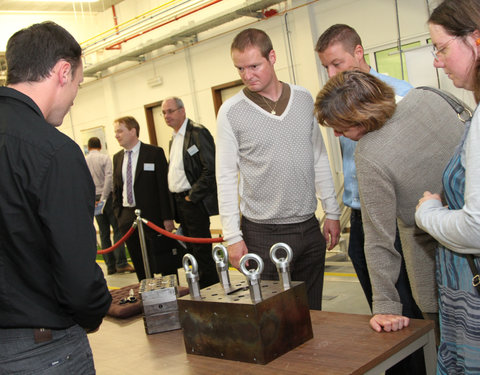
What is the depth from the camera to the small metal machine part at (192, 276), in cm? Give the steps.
Edges: (187, 253), (198, 299)
Physical size across the view ≈ 16.5 cm
Apparent size = sqrt((198 - 187)^2 + (299 - 253)^2) = 47 px
Focal length ≈ 540 px
Distance from the camera = focal length * physical size / apparent size = 540 * 16.5 / 47 = 189.6 cm
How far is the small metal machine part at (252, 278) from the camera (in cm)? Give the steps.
Edges: (252, 253), (252, 302)
Physical size across the view ≈ 15.1 cm
Apparent size = 302 - 253 = 49 px
Distance from the camera = focal length * physical size / apparent size = 540 * 15.1 / 49 = 166.4 cm
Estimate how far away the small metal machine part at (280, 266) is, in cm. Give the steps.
Edges: (272, 245), (290, 287)
Physical size across the view ≈ 14.9 cm
Apparent size = sqrt((290 - 272)^2 + (287 - 245)^2) = 46 px
Distance from the camera = focal length * physical size / apparent size = 540 * 14.9 / 46 = 174.9 cm
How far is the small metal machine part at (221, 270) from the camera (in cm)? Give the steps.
Edges: (220, 244), (225, 292)
Physical size across the view ≈ 17.1 cm
Apparent size = sqrt((225 - 220)^2 + (292 - 244)^2) = 48 px
Distance from the camera = focal length * physical size / apparent size = 540 * 17.1 / 48 = 192.4 cm
